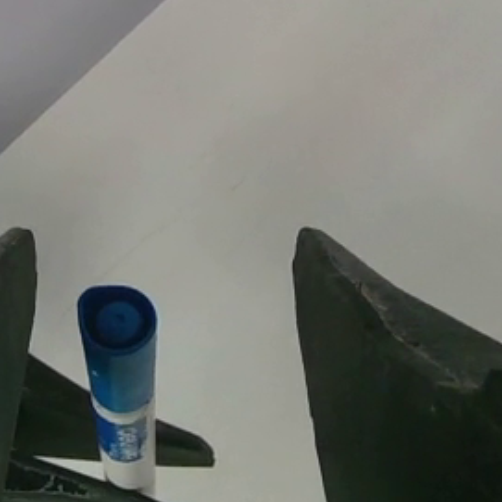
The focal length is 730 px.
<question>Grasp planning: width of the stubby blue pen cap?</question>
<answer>It's about 1.4 centimetres across.</answer>
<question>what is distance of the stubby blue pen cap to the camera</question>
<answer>The depth is 14.6 centimetres.</answer>
